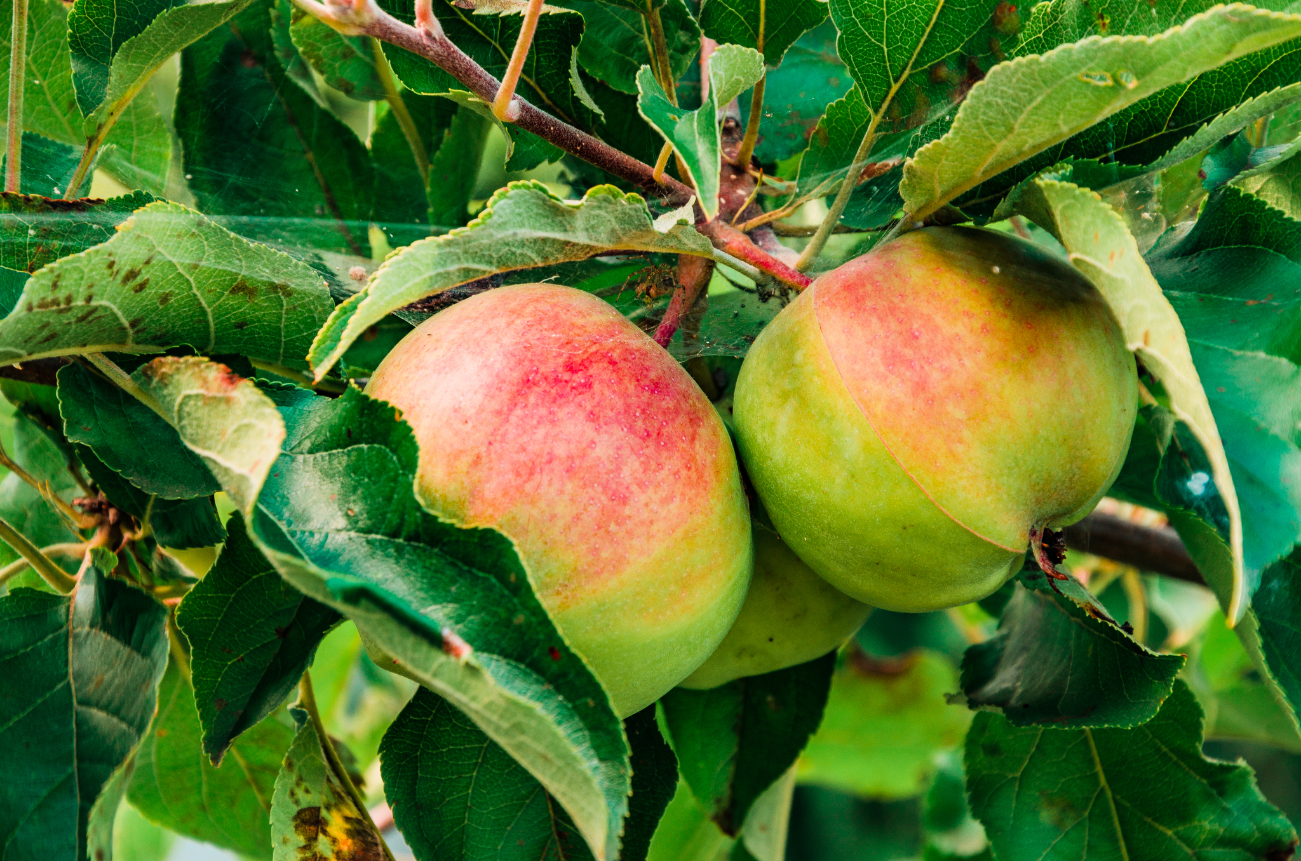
how far away is the small unripe apple seen at 582,475 from the camera in this shot
Report lengths in cm. Number only.
19.6
In three-dimensional space, how far apart are the leaf stem seen at 838,200 and the small unripe apple seen at 582,475 in cm? Number only.
7.4
How far does the small unripe apple seen at 582,475 extend at its longest in cm? Number only.
6.7
